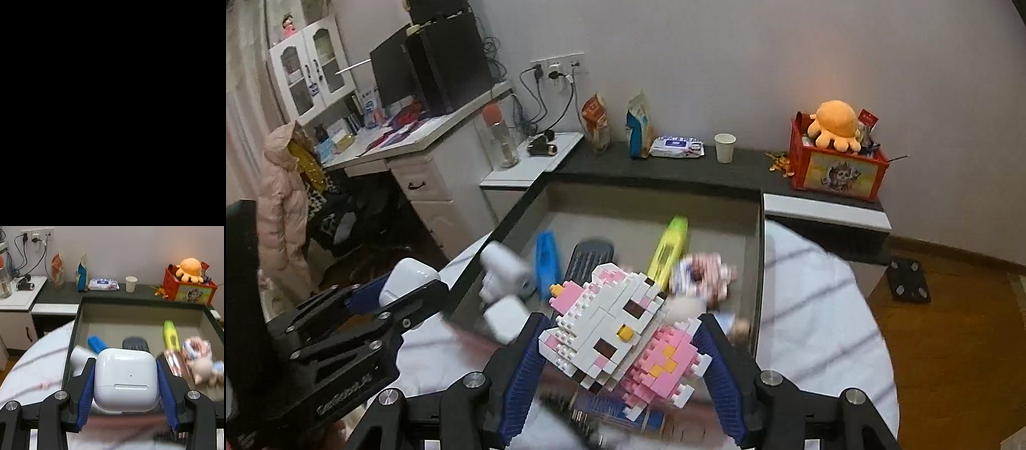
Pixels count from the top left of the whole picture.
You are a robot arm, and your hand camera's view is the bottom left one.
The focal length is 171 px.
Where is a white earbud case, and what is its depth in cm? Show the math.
Position in the image: (125, 380)
Edge pixels: (94, 379), (158, 381)
Size in the image = sqrt((158 - 94)^2 + (381 - 379)^2) = 64 px
Physical size: about 4.0 cm
Distance = focal length * physical size / size in the image = 171 * 4.0 / 64 = 10.7 cm
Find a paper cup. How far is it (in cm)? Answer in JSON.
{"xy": [130, 283], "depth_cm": 107.8}
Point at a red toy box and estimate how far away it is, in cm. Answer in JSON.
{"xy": [190, 289], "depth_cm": 101.2}
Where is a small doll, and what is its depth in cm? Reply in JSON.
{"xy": [207, 369], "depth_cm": 25.0}
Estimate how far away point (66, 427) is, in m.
0.062
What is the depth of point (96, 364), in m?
0.112
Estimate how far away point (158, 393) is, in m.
0.101
